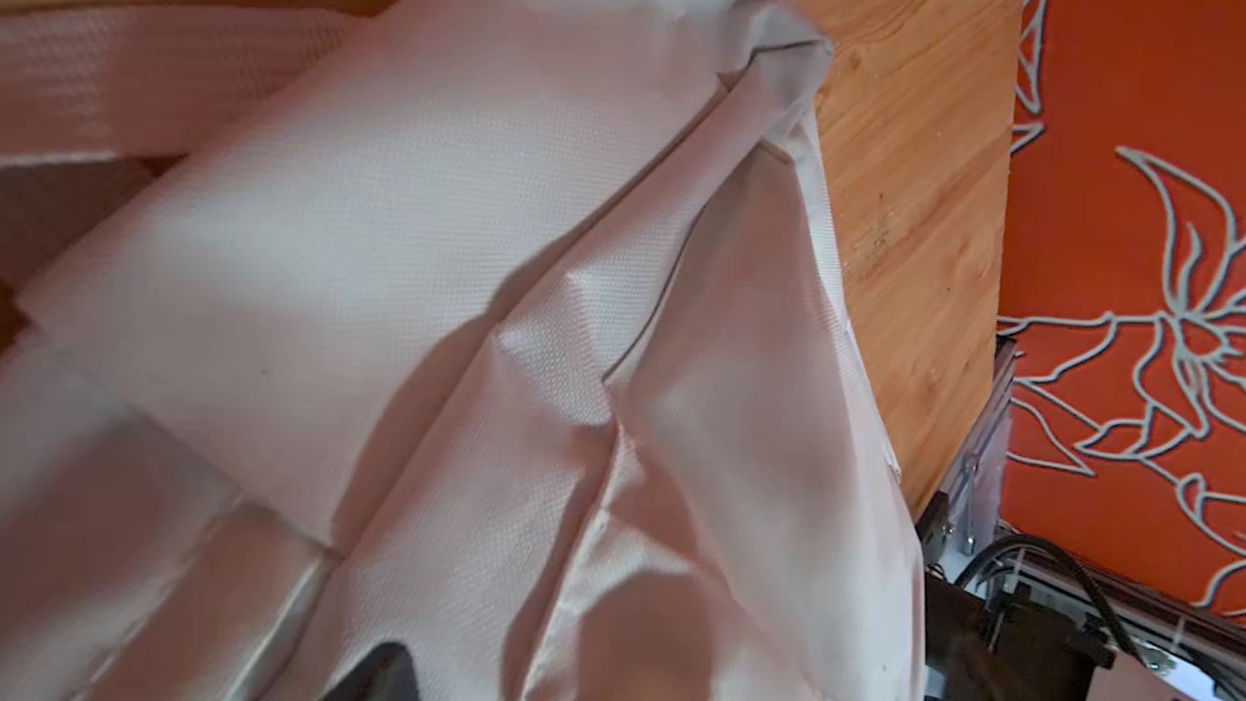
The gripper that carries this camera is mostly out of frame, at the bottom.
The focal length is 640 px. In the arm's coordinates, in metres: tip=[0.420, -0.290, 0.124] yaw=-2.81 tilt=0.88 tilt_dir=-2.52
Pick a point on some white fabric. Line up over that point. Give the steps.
White fabric: pixel (474, 205)
Going straight down, the gripper lands at: (370, 467)
Offset right in the image ~ 0.021 m
Offset up in the image ~ 0.060 m
Image right, in the arm's axes = (cos(yaw), sin(yaw)) = (cos(-2.81), sin(-2.81)) = (-0.946, -0.326)
Image up, in the arm's axes = (-sin(yaw), cos(yaw)) = (0.326, -0.946)
Move = offset right * image right + offset up * image up = 0.021 * (-0.946, -0.326) + 0.060 * (0.326, -0.946) = (0.000, -0.064) m
Target = tip + move = (0.420, -0.290) + (0.000, -0.064) = (0.420, -0.354) m
Length of the move = sqrt(0.000**2 + (-0.064)**2) = 0.064 m
Lined up already (within 0.02 m)? 0.064 >= 0.02, so no
